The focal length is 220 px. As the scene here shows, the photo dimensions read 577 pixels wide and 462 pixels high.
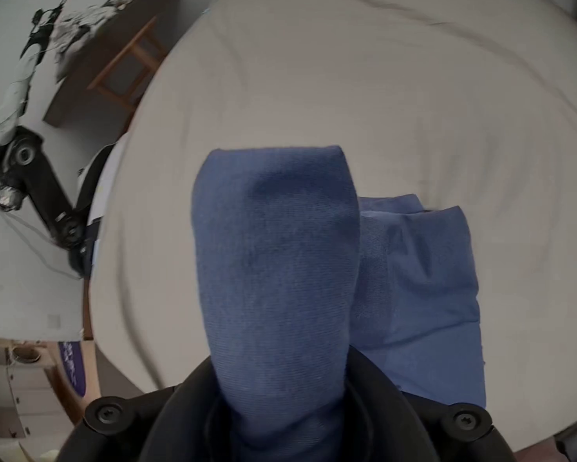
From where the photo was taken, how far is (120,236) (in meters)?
0.286

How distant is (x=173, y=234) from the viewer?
24.2cm

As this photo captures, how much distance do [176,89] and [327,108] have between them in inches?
12.82

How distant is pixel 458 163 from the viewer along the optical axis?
0.516 ft

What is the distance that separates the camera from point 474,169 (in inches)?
5.95

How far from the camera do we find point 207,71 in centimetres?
32.2

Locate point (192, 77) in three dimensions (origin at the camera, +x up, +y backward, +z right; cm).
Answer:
(29.5, -33.7, -18.6)

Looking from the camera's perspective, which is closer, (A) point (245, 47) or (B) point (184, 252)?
(B) point (184, 252)

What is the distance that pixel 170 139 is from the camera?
0.976ft

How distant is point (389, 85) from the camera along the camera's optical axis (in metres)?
0.198

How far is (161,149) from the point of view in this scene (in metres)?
0.299

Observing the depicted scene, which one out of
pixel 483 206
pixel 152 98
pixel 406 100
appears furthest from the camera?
pixel 152 98

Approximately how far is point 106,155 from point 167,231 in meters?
1.039

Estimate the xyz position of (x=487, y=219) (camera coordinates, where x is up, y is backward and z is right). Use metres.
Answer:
(0.010, -0.139, 0.169)

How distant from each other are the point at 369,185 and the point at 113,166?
964mm

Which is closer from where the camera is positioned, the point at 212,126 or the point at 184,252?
the point at 184,252

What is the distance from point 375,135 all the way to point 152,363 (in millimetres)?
362

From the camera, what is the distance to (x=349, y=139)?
0.198m

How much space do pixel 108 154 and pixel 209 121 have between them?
3.281 ft

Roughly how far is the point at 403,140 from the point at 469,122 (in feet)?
0.276

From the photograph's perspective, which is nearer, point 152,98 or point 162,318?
point 162,318

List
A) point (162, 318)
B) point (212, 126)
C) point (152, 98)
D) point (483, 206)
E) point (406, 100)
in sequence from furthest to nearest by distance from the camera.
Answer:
point (152, 98)
point (212, 126)
point (162, 318)
point (406, 100)
point (483, 206)

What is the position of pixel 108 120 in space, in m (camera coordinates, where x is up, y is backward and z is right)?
(0.783, -1.109, -1.278)
